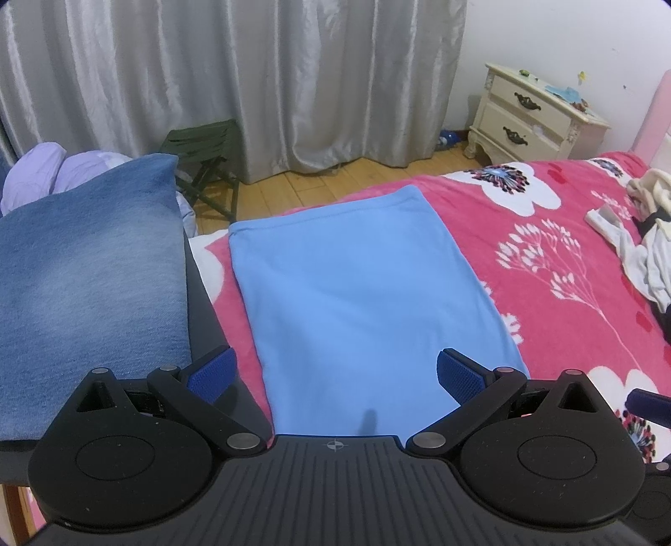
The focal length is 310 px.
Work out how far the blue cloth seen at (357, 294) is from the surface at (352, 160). approx. 1200mm
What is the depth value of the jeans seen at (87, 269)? approx. 164mm
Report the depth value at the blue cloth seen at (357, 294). approx. 302mm
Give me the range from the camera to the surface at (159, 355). approx. 163mm
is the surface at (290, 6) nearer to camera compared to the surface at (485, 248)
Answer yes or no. no
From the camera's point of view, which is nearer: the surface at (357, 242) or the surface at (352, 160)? the surface at (357, 242)
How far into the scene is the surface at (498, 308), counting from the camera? approx. 317mm
